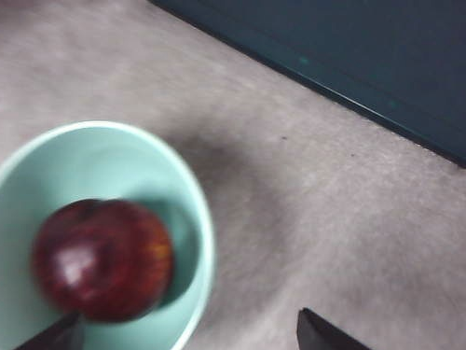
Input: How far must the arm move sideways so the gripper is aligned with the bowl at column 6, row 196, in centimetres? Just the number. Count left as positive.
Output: 8.5
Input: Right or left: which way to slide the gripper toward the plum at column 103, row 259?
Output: left
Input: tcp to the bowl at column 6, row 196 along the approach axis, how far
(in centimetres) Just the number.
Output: 8.2
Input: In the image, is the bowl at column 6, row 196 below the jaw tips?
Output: no
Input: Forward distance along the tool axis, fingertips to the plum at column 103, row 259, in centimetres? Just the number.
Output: 5.3
